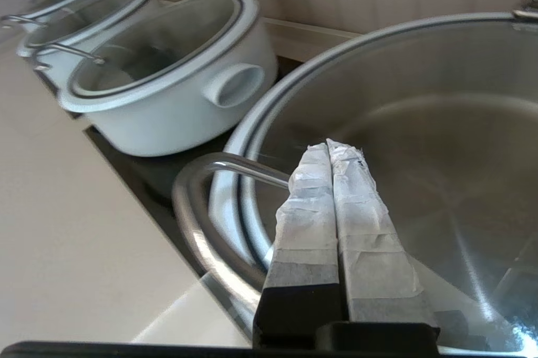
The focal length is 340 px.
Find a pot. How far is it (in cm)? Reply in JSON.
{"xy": [183, 77], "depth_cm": 42.1}
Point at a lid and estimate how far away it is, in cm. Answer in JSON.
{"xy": [166, 47], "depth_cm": 60.7}
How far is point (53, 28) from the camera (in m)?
0.76
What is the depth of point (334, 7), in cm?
55.8
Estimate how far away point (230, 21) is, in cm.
48.2
